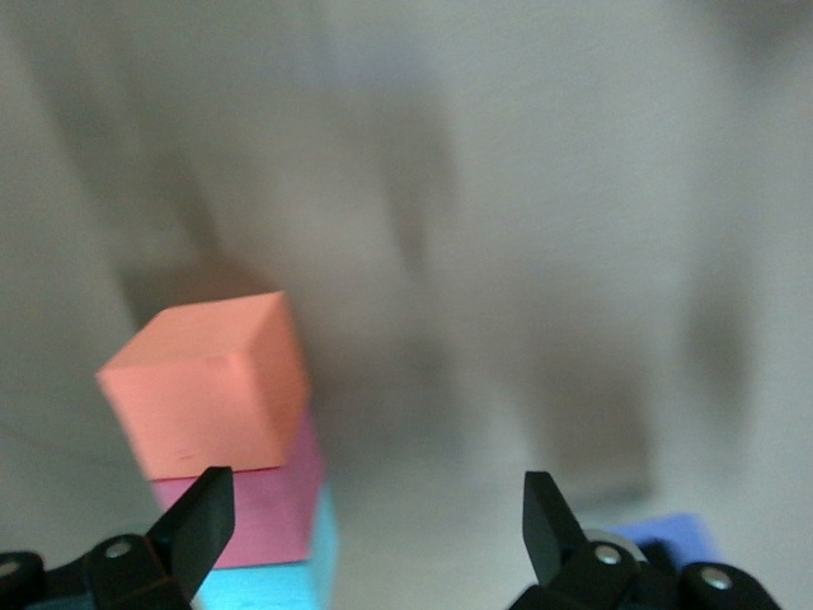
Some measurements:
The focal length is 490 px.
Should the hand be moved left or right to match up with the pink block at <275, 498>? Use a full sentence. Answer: Horizontally, the pink block at <275, 498> is offset from the gripper to the left.
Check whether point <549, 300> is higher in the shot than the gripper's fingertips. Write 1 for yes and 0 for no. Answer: 1.
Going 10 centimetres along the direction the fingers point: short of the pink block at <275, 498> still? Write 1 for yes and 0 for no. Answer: 0
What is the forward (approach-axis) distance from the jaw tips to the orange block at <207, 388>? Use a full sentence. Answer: Depth-wise, along the approach, the orange block at <207, 388> lies in front of the fingers by 3.5 centimetres.
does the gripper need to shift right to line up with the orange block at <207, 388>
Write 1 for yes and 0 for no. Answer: 0
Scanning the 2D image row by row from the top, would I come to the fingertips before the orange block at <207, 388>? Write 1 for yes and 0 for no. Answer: 0.
